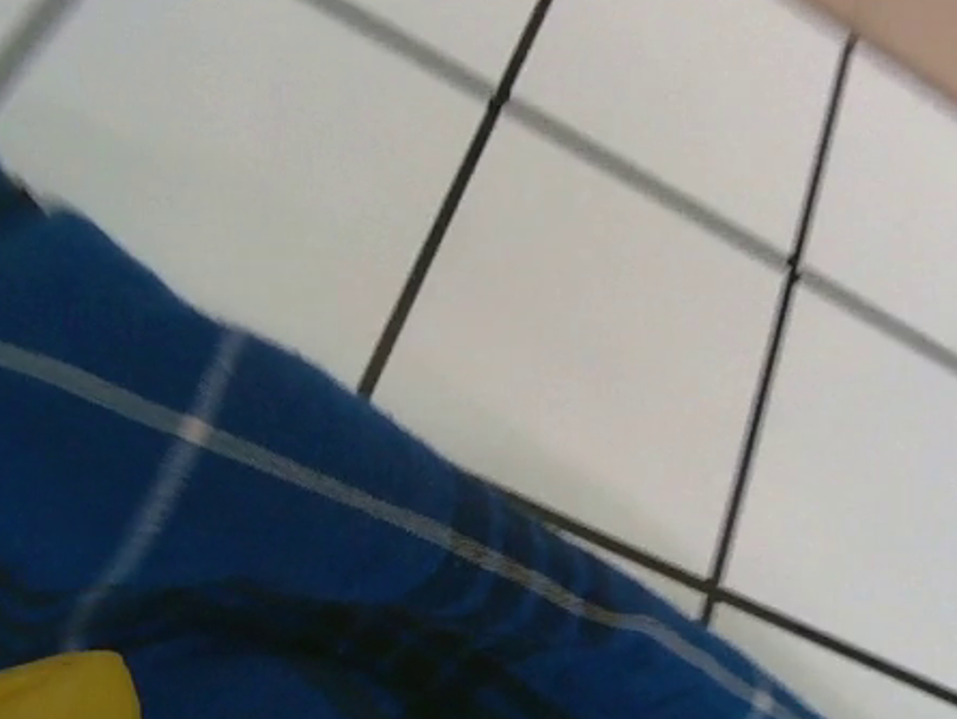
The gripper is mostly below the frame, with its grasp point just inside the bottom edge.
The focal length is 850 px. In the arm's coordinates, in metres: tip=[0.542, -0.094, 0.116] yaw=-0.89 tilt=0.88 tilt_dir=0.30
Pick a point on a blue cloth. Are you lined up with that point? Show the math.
Blue cloth: pixel (407, 694)
Spot straight below the gripper: (379, 689)
Offset right in the image ~ 0.006 m
Offset up in the image ~ -0.001 m
Image right, in the arm's axes = (cos(yaw), sin(yaw)) = (cos(-0.89), sin(-0.89)) = (0.629, -0.777)
Image up, in the arm's axes = (-sin(yaw), cos(yaw)) = (0.777, 0.629)
Move = offset right * image right + offset up * image up = 0.006 * (0.629, -0.777) + (-0.001) * (0.777, 0.629) = (0.003, -0.005) m
Goal = tip + move = (0.542, -0.094) + (0.003, -0.005) = (0.545, -0.099) m
Length of the move = sqrt(0.003**2 + (-0.005)**2) = 0.006 m
Lined up (within 0.02 m)? 0.006 < 0.02, so yes
